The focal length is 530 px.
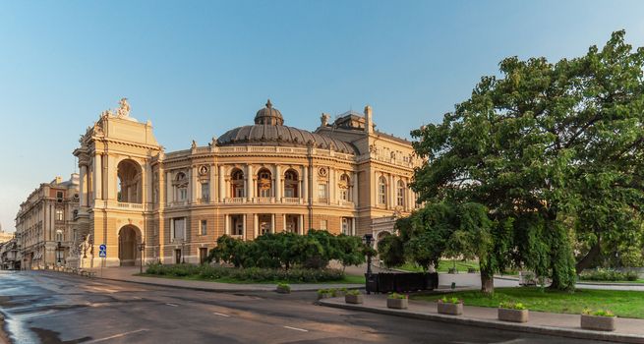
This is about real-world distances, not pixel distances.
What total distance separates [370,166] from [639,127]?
174 ft

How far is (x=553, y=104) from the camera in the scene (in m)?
25.8

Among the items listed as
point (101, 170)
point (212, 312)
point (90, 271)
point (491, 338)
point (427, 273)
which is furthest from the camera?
point (101, 170)

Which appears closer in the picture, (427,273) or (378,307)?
(378,307)

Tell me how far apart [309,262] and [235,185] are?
3322 cm

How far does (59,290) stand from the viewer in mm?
34656

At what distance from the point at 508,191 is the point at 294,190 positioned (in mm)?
52841

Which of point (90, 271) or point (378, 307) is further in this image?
point (90, 271)

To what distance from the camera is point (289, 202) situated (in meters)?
71.6

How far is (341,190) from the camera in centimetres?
7825

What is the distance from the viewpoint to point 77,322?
1792 cm

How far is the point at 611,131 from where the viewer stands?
23.9m

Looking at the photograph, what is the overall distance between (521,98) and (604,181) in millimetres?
6025

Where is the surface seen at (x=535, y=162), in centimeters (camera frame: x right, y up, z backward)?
(929, 41, -2286)

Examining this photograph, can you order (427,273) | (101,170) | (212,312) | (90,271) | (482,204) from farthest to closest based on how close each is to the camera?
(101,170)
(90,271)
(427,273)
(482,204)
(212,312)

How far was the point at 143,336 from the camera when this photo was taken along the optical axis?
14883mm

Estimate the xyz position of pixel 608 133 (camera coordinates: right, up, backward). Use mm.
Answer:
(12687, 1722, -23281)

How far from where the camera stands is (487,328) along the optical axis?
17.1 meters

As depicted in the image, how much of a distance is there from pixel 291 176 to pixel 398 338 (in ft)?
203

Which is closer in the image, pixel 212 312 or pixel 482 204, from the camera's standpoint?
pixel 212 312

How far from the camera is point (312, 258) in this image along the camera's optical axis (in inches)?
1688

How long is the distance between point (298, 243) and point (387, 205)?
3827 centimetres

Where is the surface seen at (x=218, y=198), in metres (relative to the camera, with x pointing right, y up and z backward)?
(-13.95, -3.52, -70.94)
